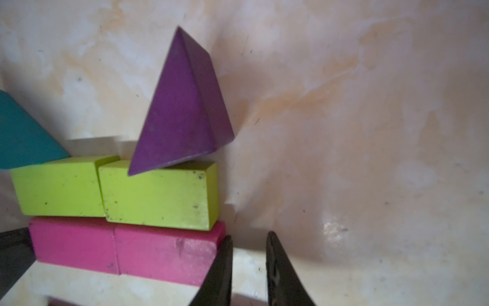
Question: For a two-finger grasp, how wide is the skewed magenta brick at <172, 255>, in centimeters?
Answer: My estimate is 2.9 centimeters.

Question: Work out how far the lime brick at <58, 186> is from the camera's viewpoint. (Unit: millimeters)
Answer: Maybe 95 millimeters.

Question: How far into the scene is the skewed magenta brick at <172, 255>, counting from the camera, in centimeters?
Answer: The skewed magenta brick at <172, 255> sits about 9.0 centimeters away.

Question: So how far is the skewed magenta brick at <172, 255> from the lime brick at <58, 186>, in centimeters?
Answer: approx 7.4 centimeters

